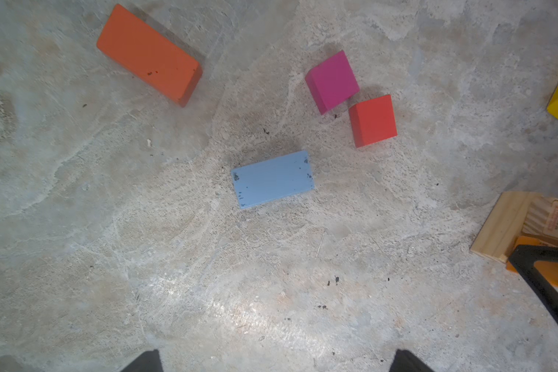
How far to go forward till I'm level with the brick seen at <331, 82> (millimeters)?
146 mm

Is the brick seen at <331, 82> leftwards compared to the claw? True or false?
false

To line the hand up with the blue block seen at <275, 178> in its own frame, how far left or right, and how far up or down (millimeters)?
1 mm to the right and 30 mm up

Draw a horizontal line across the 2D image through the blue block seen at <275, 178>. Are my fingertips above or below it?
below

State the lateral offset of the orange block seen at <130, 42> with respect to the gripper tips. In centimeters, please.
9.4 cm to the left

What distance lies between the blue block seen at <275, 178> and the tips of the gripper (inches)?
4.9 in

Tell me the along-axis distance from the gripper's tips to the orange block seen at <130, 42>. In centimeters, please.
13.6 cm

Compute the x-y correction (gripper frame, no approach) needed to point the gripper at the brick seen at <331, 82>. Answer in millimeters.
43 mm to the right and 92 mm up

